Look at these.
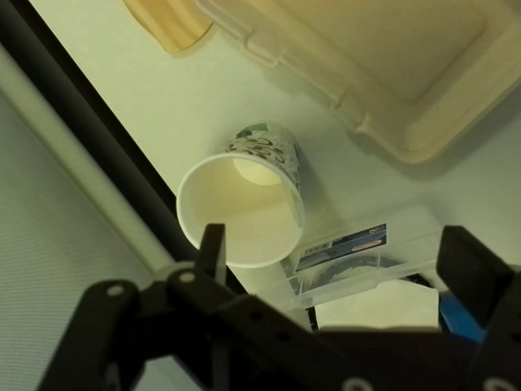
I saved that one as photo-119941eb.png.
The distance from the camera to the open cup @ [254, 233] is 31.2 centimetres.
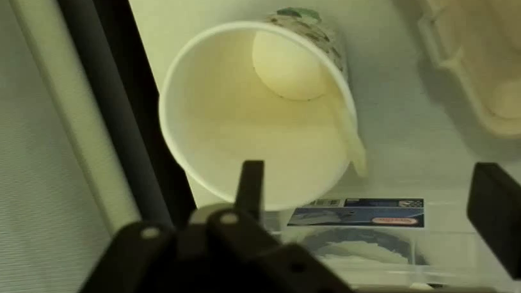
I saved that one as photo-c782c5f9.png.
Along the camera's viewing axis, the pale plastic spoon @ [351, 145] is 19.8 centimetres out.
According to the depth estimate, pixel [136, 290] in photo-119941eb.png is 10.8 centimetres from the camera.
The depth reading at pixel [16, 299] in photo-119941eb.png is 32.4 centimetres.
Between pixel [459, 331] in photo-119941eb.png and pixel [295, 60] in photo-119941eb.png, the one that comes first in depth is pixel [295, 60] in photo-119941eb.png.
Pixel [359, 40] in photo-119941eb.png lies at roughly 30.9 centimetres from the camera.
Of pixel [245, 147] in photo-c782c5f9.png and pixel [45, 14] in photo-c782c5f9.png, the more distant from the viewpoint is pixel [45, 14] in photo-c782c5f9.png.
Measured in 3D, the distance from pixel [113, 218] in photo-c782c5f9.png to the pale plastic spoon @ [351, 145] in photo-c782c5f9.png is 27.8 centimetres.
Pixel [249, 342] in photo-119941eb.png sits 8.3 centimetres from the camera.
